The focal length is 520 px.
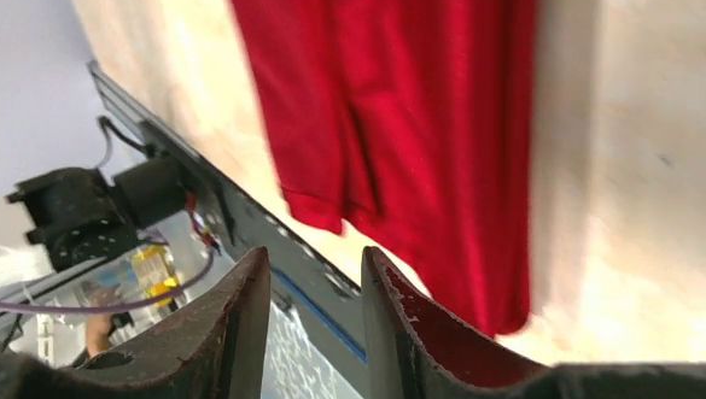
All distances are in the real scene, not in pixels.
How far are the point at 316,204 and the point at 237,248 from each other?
0.810 ft

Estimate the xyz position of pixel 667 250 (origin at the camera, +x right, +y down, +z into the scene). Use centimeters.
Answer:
(8.3, 1.3, 14.1)

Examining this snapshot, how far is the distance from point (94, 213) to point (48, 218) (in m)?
0.039

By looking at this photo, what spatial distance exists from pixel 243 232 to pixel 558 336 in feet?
1.043

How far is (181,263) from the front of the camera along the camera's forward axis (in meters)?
0.855

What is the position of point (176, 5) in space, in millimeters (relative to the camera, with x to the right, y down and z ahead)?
(-118, -130, 339)

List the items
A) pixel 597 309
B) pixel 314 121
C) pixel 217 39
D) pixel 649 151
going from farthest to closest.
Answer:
pixel 217 39
pixel 314 121
pixel 597 309
pixel 649 151

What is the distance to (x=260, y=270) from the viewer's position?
0.394 feet

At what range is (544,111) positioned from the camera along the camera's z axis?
0.150m

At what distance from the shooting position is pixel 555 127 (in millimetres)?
149

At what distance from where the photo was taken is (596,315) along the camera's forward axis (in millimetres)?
173

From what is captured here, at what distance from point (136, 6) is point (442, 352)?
0.421 meters

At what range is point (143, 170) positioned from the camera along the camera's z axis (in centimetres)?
50.1

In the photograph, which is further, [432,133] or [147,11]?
[147,11]

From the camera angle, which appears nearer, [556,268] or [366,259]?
[366,259]

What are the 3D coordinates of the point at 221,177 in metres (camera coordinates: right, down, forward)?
(-0.113, -0.019, 0.442)

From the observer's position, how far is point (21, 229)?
17.08 inches

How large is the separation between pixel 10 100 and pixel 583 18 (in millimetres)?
744

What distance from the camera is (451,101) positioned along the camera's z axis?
150 mm

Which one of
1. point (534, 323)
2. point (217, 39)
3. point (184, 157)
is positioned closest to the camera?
point (534, 323)

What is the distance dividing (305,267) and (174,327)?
29.1cm

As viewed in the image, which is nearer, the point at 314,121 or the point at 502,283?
the point at 502,283

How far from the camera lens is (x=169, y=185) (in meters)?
0.506
